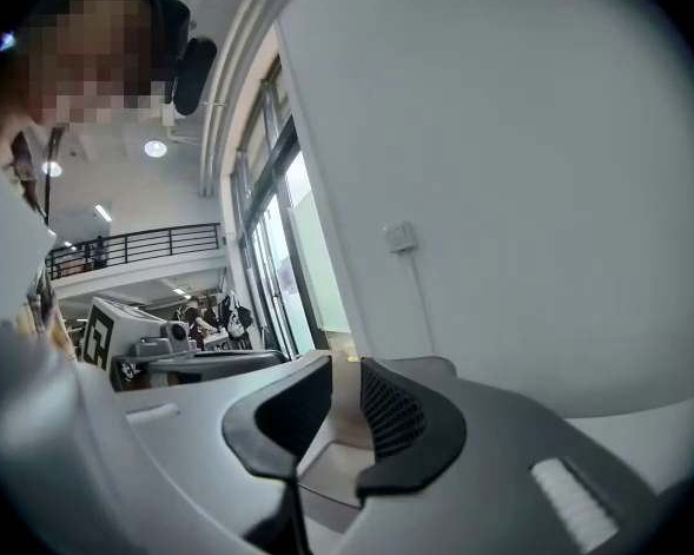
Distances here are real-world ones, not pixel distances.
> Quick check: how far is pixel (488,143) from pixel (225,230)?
approximately 185.9 in
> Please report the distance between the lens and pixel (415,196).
approximately 20.0 in
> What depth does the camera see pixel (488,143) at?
approximately 12.6 in
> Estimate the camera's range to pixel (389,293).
approximately 25.7 in
